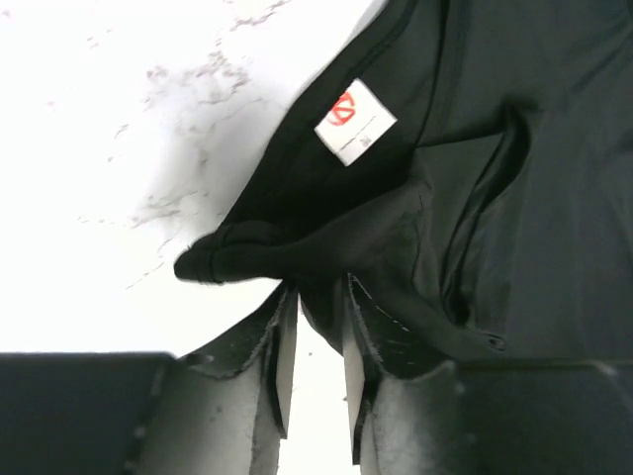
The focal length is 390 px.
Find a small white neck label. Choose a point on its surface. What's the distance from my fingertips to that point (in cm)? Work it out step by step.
Where the fingertips would meet: pixel (317, 287), depth ≈ 14.9 cm
Small white neck label: pixel (357, 121), depth ≈ 17.4 cm
Forward = object depth − fingertip depth = 17.4 − 14.9 = 2.5 cm
Right of the fingertips ≈ 1.8 cm
Down from the fingertips ≈ -7.1 cm
Straight-line distance = √(forward² + right² + down²) = √(2.5² + 1.8² + (-7.1)²) = 7.7 cm
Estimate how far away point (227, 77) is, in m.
0.15
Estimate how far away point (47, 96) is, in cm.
12.5
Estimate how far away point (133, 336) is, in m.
0.16
